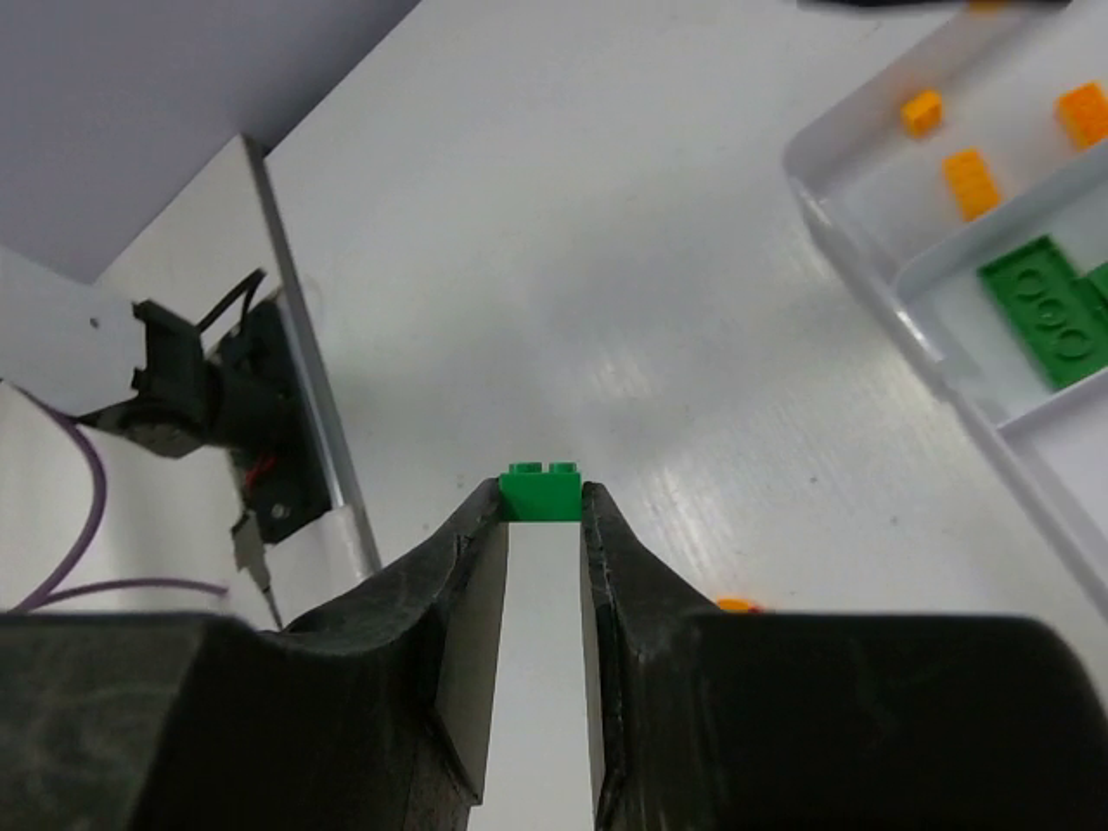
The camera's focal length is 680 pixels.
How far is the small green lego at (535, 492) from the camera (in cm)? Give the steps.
Real size: about 1.6 cm
Edge pixels: (499, 492), (580, 492)
Apparent size = 580 - 499 = 81 px
Depth = focal length * real size / apparent size = 680 * 1.6 / 81 = 13.4 cm
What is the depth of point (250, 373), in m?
0.56
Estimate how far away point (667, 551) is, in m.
0.37
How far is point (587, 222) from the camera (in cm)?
44.1
